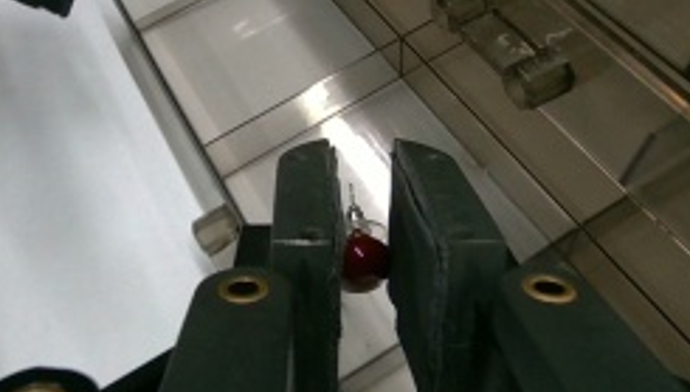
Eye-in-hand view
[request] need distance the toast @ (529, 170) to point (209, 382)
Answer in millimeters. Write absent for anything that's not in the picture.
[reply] absent
[request] Need depth of point (446, 4) from the camera. Answer in millimeters.
[reply] 132
[request] quick check: point (401, 243) or point (201, 167) closer to cam?
[reply] point (401, 243)
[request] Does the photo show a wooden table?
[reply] no
